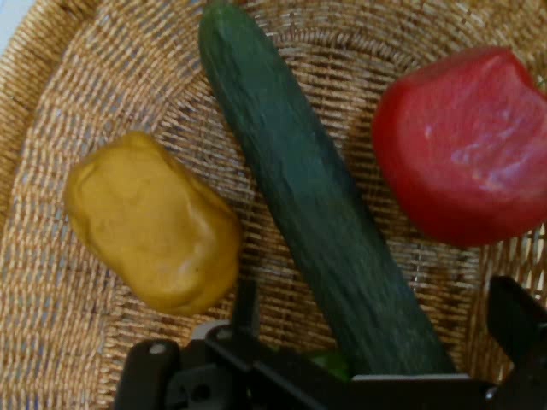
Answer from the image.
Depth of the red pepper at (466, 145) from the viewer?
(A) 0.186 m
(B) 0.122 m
A
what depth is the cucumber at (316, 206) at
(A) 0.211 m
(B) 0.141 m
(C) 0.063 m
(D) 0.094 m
A
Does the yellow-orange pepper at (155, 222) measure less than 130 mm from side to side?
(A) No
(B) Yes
B
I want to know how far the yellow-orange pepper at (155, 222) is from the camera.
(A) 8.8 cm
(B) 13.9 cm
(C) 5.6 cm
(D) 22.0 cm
D
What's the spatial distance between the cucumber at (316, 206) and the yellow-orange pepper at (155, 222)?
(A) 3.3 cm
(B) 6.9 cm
B
